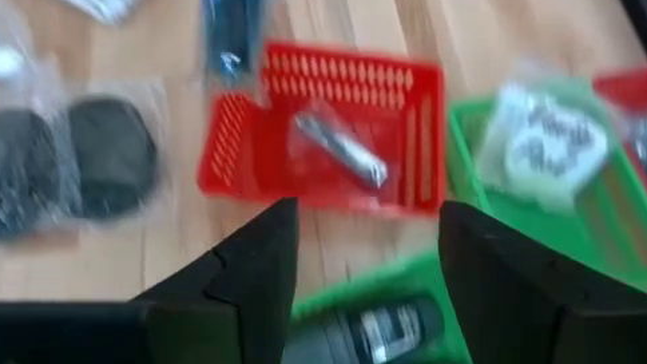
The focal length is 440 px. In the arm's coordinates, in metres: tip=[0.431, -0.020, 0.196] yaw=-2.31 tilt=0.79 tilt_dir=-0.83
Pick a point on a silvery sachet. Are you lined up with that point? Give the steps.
Silvery sachet: pixel (334, 151)
Where the gripper would land if lowered straight down: (316, 291)
Error right in the picture ~ 0.012 m
Error up in the picture ~ 0.097 m
Picture right, in the arm's axes = (cos(yaw), sin(yaw)) = (cos(-2.31), sin(-2.31)) = (-0.674, -0.739)
Picture up, in the arm's axes = (-sin(yaw), cos(yaw)) = (0.739, -0.674)
Move = error right * picture right + error up * picture up = 0.012 * (-0.674, -0.739) + 0.097 * (0.739, -0.674) = (0.064, -0.074) m
Goal = tip + move = (0.431, -0.020) + (0.064, -0.074) = (0.495, -0.094) m
Distance to move = sqrt(0.064**2 + (-0.074)**2) = 0.098 m
Lined up (within 0.02 m)? 0.098 >= 0.02, so no
